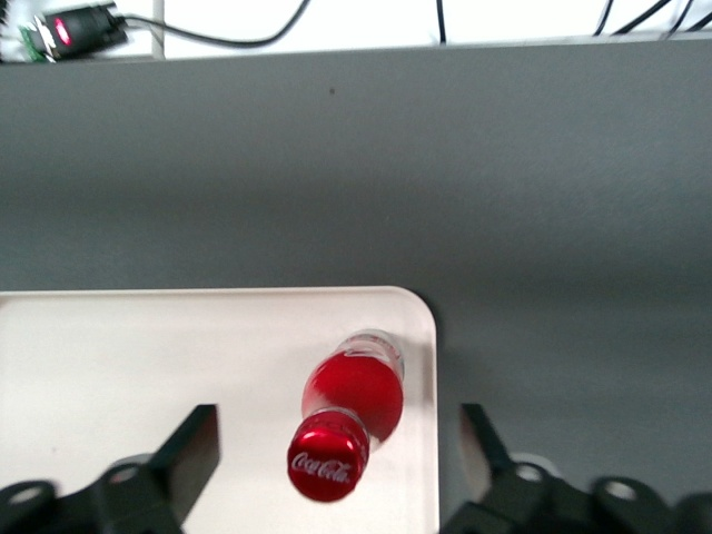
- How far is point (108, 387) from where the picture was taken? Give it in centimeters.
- 34.3 centimeters.
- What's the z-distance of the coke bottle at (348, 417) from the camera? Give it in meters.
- 0.172 meters.
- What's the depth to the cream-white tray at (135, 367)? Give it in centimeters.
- 34.2 centimeters.
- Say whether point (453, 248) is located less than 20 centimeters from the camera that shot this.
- No.
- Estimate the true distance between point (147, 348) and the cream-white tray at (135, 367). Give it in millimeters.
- 18 millimeters.
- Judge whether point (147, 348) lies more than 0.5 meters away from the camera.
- No.
